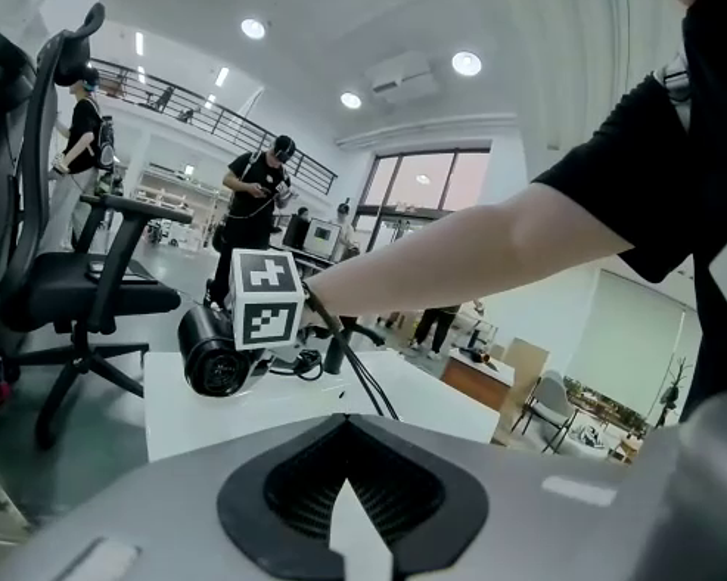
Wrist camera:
Ranking point <533, 437> and the dryer at <210, 362> by depth, the farther comes out as point <533, 437>.
Ranking point <409, 155> and point <272, 279> by depth, the farther comes out as point <409, 155>.
Ranking point <338, 182> and point <444, 186> by depth, the farther comes out as point <338, 182>.
Ranking point <454, 454> and point <367, 123> by depth, the farther comes out as point <367, 123>.
Between point <367, 123> and the dryer at <210, 362>, the distance is 23ft.
The segment joining point <409, 155> and point <533, 437> has a length of 20ft.
The Euclidean distance from point <444, 186> to point <272, 279> measures 18ft.
